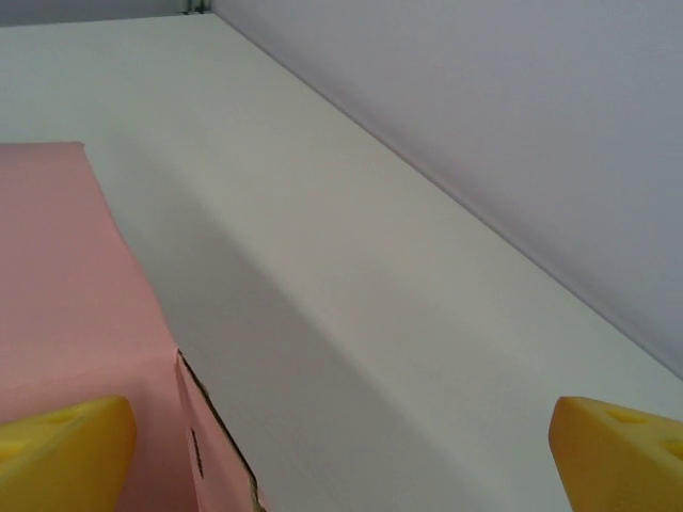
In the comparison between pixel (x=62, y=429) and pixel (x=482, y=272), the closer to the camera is pixel (x=62, y=429).
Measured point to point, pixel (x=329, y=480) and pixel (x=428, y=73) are 488 mm apart.
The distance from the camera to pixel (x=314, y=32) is 636 mm.
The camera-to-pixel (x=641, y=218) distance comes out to 459 mm.
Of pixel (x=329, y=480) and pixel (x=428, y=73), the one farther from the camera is pixel (x=428, y=73).
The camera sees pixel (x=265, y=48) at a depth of 677 mm.
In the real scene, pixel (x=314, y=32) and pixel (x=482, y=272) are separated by 446 mm, point to point.
